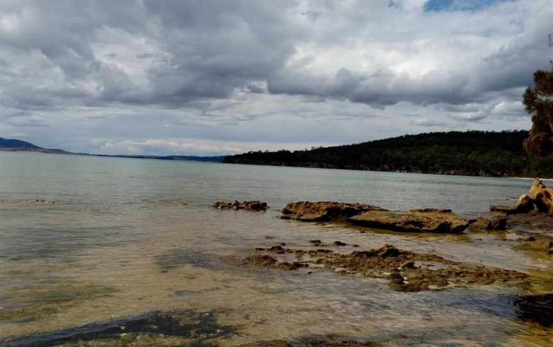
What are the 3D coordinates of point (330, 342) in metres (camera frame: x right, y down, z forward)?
(1.05, 3.27, 7.64)

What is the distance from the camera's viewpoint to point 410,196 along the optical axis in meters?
59.0

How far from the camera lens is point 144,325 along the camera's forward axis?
8.23 meters

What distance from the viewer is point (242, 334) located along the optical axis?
26.1 ft

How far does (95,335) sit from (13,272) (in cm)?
609

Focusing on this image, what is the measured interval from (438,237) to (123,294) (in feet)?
60.3

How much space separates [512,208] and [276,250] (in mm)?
30073

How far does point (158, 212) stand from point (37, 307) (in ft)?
65.4

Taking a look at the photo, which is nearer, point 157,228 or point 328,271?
point 328,271

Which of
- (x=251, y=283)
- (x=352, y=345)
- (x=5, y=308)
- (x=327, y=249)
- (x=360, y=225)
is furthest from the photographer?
(x=360, y=225)

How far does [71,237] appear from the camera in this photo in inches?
711

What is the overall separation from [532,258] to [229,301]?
14.0 m

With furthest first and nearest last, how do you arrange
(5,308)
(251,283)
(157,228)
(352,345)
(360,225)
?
1. (360,225)
2. (157,228)
3. (251,283)
4. (5,308)
5. (352,345)

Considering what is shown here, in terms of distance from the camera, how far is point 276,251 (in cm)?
1652

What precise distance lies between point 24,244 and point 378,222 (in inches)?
764

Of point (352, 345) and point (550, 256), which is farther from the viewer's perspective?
point (550, 256)

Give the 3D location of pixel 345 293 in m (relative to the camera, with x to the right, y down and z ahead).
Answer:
(1.91, 3.32, 10.95)

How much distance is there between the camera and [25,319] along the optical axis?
835 cm

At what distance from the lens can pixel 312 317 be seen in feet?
29.9

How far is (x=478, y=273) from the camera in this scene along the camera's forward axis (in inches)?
533

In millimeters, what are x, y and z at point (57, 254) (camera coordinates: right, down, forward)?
(-8095, 2990, 14602)

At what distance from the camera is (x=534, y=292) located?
11.6 m
